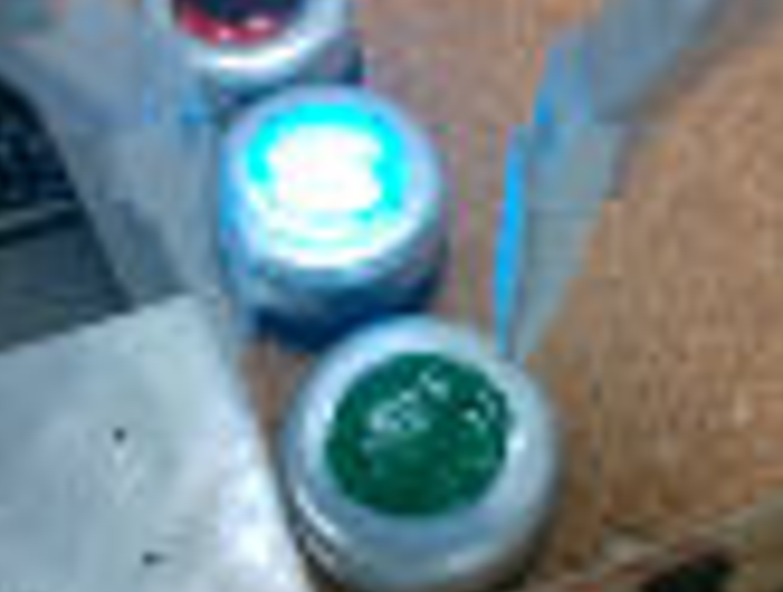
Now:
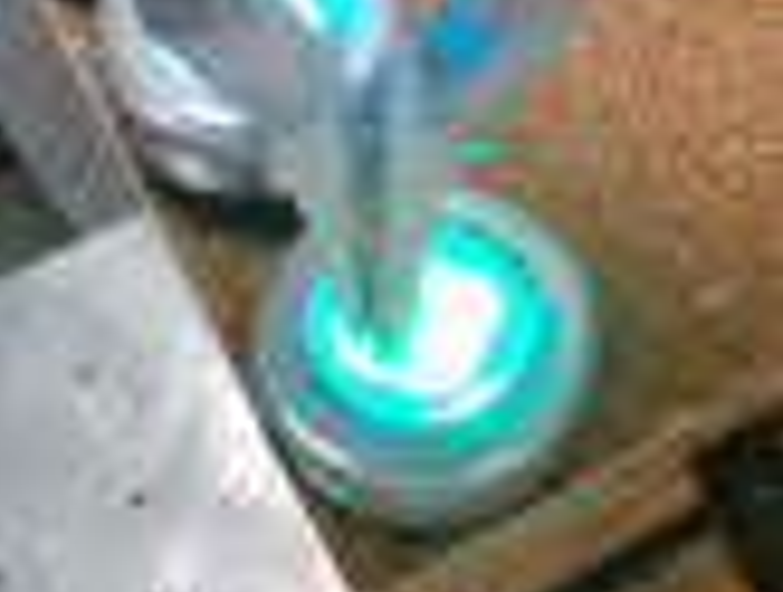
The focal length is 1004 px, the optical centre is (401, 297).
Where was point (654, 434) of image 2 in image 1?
[602, 558]
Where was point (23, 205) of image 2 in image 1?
[84, 263]
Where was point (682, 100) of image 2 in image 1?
[664, 290]
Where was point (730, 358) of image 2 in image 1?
[675, 504]
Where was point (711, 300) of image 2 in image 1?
[664, 454]
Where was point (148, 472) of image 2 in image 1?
[163, 534]
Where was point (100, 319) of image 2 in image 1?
[143, 385]
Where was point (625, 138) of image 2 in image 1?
[613, 310]
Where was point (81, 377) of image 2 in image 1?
[118, 435]
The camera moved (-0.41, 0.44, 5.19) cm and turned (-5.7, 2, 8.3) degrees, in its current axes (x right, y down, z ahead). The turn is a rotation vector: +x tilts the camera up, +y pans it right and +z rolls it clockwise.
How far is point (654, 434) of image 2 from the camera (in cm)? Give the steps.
Same point in image 1: (602, 558)
Lens distortion: small
With the camera's turn undone = (602, 558) rotated by (5.7, -2, -8.3) degrees = (590, 424)
Disparity in x = 590 - 654 = -64 px
Pixels from centre = 590 - 401 = 189 px
Depth = (focal length * move right - pixels from centre * move ahead) / disparity = (1004 * (-0.41) - 189 * 5.19) / (-64) = (-411.64 - 980.91) / (-64) = -1392.55 / (-64) = 21.8 cm
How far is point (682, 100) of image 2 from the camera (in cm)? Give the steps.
Same point in image 1: (664, 290)
Lens distortion: small
With the camera's turn undone = (664, 290) rotated by (5.7, -2, -8.3) degrees = (618, 155)
Disparity in x = 618 - 682 = -64 px
Pixels from centre = 618 - 401 = 217 px
Depth = (focal length * move right - pixels from centre * move ahead) / disparity = (1004 * (-0.41) - 217 * 5.19) / (-64) = (-411.64 - 1126.23) / (-64) = -1537.87 / (-64) = 24.0 cm
